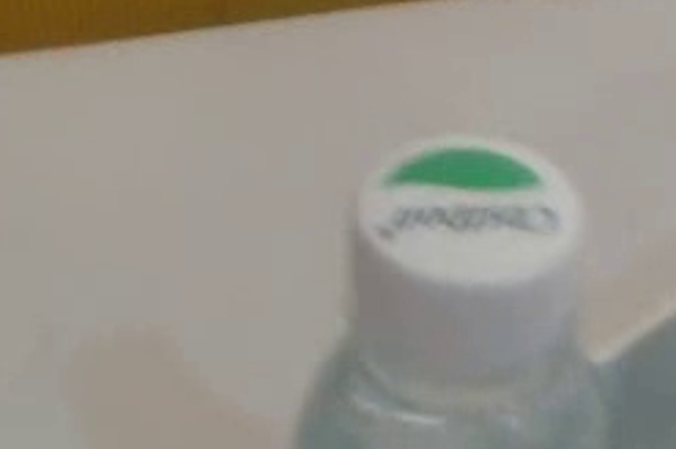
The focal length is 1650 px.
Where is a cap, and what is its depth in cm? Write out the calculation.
Location: (469, 225)
Opposite edges: (468, 138), (468, 384)
Size in the image = 384 − 138 = 246 px
Actual size ≈ 3.5 cm
Depth = focal length × actual size / size in the image = 1650 × 3.5 / 246 = 23.5 cm
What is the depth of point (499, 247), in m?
0.219
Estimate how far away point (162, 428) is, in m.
0.452
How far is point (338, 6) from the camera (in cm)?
88.4
